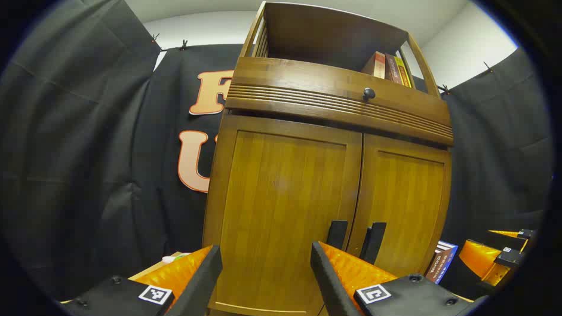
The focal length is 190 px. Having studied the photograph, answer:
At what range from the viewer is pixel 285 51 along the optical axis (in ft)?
2.602

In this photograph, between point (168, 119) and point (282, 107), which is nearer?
point (282, 107)

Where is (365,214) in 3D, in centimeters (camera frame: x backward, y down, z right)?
(-34.2, 12.7, 17.1)

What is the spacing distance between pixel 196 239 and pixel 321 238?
2.405 feet

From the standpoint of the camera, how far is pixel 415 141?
14.70 inches

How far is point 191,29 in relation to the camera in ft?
3.337

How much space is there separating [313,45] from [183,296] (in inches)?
37.51

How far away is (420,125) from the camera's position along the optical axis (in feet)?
1.194

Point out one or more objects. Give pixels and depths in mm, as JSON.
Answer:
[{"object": "handles", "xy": [336, 233], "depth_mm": 304}]

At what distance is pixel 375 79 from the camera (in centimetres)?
38.5

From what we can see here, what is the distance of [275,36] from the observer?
0.691 metres

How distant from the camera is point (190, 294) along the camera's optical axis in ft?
0.211

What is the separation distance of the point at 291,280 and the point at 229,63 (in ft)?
3.728

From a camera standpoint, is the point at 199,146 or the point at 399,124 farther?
the point at 199,146

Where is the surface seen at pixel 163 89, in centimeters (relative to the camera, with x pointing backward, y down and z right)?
(-89.7, -45.9, -67.6)

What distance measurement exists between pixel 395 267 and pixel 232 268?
357 millimetres

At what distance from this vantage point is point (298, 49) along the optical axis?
2.507 ft

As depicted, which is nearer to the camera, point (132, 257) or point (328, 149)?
point (328, 149)
